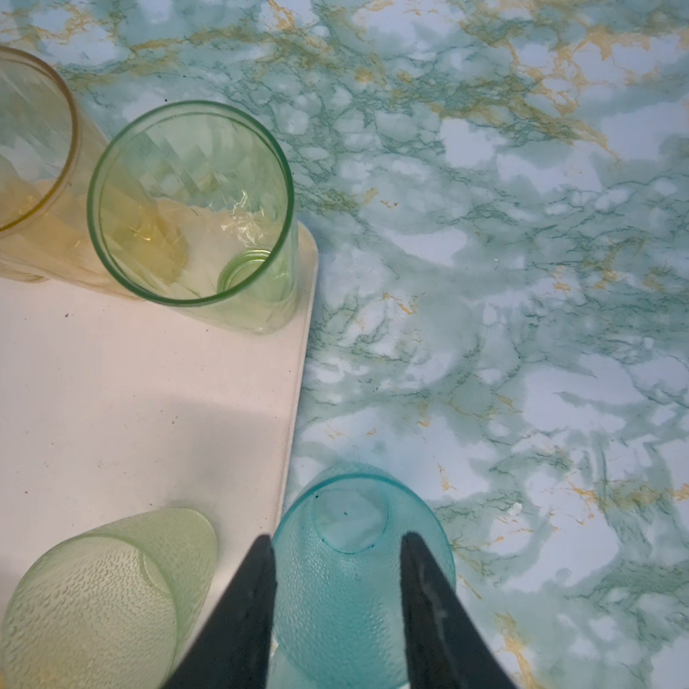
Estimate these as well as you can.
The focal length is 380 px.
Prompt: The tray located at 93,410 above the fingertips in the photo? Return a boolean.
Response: true

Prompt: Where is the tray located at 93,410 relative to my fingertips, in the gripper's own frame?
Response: 17.0 centimetres left / 8.0 centimetres down / 16.2 centimetres forward

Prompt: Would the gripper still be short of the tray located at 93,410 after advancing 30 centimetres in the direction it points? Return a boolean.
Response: false

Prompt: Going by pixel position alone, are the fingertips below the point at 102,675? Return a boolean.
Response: false

